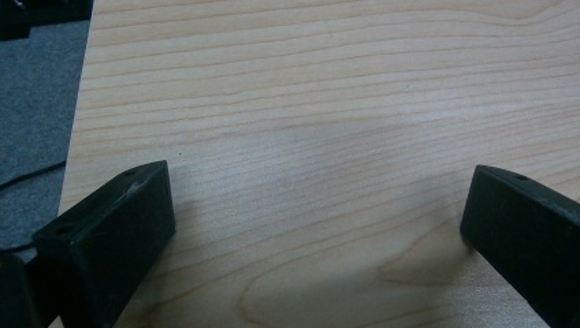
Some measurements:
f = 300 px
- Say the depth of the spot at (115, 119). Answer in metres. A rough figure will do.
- Somewhere near 0.12 metres.
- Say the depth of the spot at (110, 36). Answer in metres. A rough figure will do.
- Somewhere near 0.14 metres.
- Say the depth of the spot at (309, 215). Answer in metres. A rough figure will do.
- Somewhere near 0.10 metres.
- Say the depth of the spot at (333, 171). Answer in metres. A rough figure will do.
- Somewhere near 0.11 metres.
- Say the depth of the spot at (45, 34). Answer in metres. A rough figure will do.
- Somewhere near 0.95 metres.
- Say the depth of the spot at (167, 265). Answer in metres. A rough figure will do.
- Somewhere near 0.10 metres.
